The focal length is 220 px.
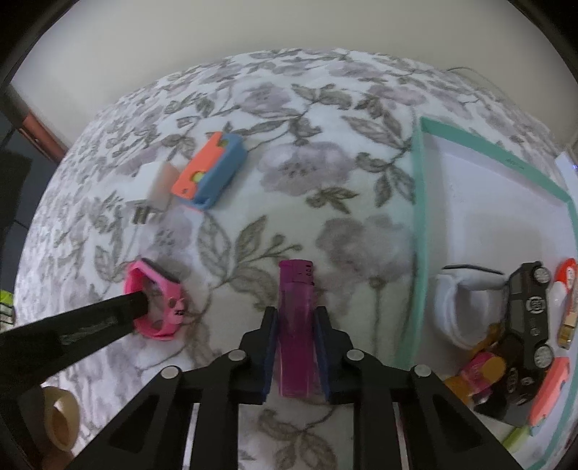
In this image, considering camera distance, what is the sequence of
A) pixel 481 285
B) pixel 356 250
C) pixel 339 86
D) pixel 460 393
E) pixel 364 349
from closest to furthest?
pixel 460 393
pixel 481 285
pixel 364 349
pixel 356 250
pixel 339 86

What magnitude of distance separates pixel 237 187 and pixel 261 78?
194 mm

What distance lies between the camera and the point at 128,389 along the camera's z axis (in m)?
0.124

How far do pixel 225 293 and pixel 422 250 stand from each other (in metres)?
0.123

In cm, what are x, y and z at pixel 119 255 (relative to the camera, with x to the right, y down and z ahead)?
(-16.8, 0.1, 16.8)

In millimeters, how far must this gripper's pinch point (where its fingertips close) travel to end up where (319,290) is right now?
22

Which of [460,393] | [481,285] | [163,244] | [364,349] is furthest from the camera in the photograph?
[163,244]

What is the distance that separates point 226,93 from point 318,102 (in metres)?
0.133

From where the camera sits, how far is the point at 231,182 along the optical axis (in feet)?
0.560

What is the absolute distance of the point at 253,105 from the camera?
0.677 feet

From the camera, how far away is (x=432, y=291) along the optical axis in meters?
0.114

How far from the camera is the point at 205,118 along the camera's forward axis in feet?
0.701

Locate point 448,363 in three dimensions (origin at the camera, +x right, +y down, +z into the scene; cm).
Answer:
(9.7, 6.8, 10.2)

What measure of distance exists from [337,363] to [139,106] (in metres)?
0.519

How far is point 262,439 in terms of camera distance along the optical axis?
0.105 meters

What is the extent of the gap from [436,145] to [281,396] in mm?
226

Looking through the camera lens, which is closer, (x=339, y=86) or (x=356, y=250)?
(x=356, y=250)

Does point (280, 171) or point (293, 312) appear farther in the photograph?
point (280, 171)

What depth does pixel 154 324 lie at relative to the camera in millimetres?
141

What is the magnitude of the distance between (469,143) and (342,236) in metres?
0.148

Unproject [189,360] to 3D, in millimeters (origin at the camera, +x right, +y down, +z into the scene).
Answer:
(-71, 72, 129)

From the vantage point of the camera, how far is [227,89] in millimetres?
233

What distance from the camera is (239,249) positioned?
0.150 m

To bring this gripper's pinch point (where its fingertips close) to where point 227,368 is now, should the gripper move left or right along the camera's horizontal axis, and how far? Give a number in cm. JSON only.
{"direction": "left", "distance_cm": 2.5}

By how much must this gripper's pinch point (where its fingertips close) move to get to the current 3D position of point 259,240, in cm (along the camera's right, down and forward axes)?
(-2.4, -4.6, 2.1)

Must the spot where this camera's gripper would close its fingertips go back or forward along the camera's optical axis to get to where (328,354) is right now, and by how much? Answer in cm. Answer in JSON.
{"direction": "back", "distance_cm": 4.6}

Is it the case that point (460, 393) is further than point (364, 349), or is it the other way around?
point (364, 349)
